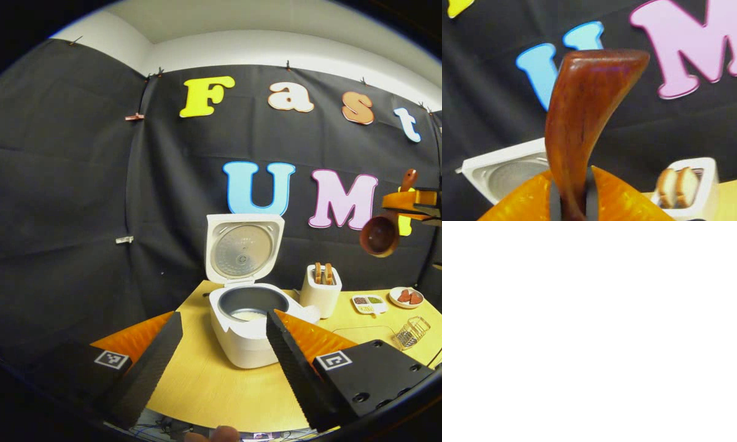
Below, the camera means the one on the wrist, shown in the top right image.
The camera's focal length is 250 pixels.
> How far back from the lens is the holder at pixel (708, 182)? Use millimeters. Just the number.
484
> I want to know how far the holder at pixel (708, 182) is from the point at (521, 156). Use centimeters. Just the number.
40.9
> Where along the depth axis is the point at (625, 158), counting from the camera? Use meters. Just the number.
0.818
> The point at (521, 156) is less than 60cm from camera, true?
yes
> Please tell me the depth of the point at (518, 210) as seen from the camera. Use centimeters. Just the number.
9.9
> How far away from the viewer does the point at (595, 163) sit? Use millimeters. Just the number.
875
